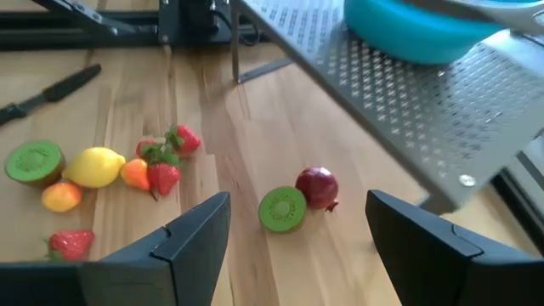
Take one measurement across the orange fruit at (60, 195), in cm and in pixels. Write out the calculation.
Physical span ~ 2.9 cm
Opposite edges: (56, 183), (66, 210)
Span in pixels = sqrt((66 - 56)**2 + (210 - 183)**2) = 29 px
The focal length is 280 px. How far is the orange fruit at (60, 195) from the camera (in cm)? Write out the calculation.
Distance from the camera = focal length * physical span / span in pixels = 280 * 2.9 / 29 = 28.0 cm
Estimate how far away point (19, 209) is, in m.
0.28
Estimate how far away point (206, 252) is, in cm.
7.7
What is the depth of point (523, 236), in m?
0.34
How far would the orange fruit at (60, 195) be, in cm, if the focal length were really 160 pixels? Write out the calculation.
Distance from the camera = focal length * physical span / span in pixels = 160 * 2.9 / 29 = 16.0 cm
